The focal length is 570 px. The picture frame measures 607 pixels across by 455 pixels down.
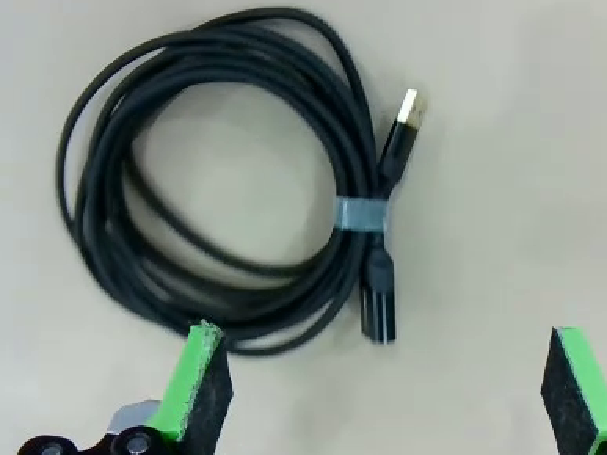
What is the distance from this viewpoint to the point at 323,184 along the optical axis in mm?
222

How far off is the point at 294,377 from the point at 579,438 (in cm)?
14.6

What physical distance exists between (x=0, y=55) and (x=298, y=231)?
160 mm

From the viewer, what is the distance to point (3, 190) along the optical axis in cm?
23.7

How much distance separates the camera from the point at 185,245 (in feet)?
0.76

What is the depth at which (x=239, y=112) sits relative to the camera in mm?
222

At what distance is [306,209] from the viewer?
0.736ft

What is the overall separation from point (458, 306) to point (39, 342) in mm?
191

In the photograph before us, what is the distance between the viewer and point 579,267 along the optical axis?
0.22m

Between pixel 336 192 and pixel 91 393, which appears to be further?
pixel 91 393

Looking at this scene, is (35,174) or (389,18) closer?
(389,18)

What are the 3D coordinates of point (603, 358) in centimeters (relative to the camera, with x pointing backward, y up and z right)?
(-22.1, -5.9, 13.0)

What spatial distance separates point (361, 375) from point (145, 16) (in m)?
0.17

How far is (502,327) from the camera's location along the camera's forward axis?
0.22 m

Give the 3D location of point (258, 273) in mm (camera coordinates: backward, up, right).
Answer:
(-228, -19, -18)

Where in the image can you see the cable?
(231,174)

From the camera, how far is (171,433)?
10.3cm

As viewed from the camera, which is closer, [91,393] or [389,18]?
[389,18]
